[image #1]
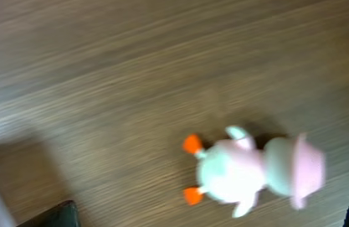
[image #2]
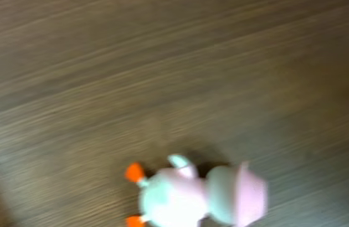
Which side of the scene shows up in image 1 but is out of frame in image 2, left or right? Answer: Left.
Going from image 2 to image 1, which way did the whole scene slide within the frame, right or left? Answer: Right.
